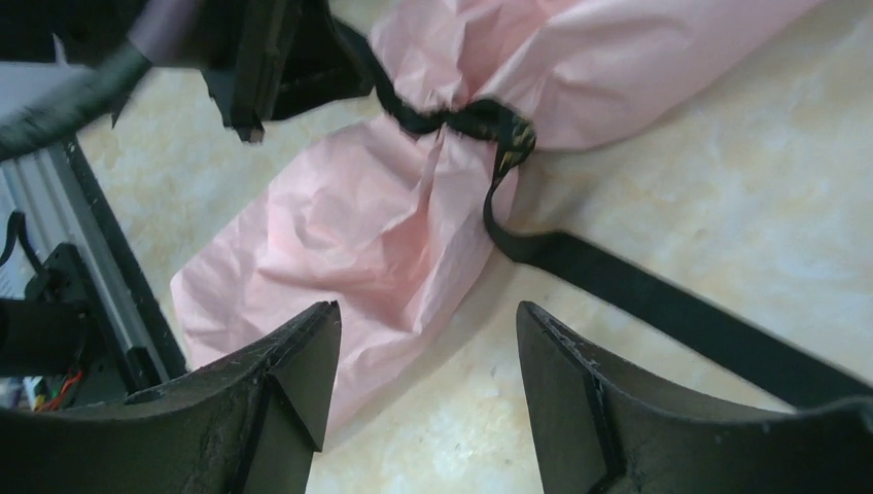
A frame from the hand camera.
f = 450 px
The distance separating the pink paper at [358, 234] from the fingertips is 0.101 metres.
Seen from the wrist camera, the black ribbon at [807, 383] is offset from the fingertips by 0.165 metres right.
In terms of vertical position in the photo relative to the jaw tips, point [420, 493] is further down.
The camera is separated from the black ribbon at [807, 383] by 0.190 metres.
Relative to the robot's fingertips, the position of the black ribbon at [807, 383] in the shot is lower.
